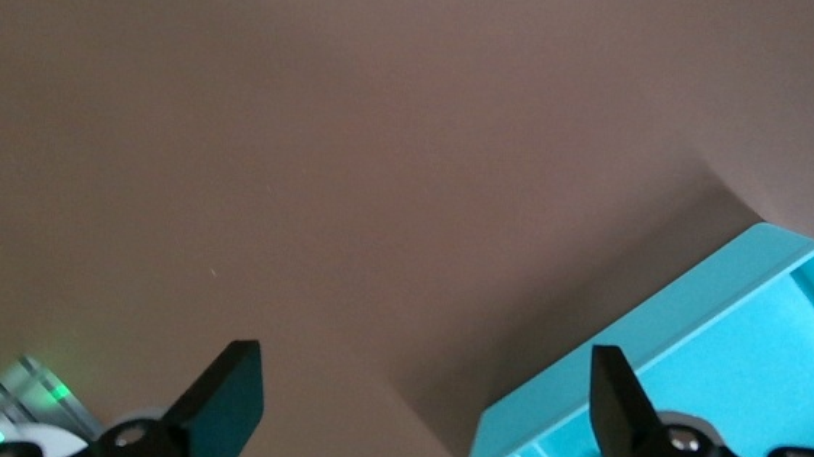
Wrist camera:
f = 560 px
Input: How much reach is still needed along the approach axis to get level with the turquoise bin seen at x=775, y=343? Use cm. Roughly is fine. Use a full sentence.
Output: The fingertips would draw even with the turquoise bin seen at x=775, y=343 after a forward move of 29cm.
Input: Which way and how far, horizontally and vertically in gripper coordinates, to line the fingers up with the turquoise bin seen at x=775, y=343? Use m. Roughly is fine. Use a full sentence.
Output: The sideways and vertical offset from the gripper's axis to the turquoise bin seen at x=775, y=343 is 0.27m to the right and 0.13m down.
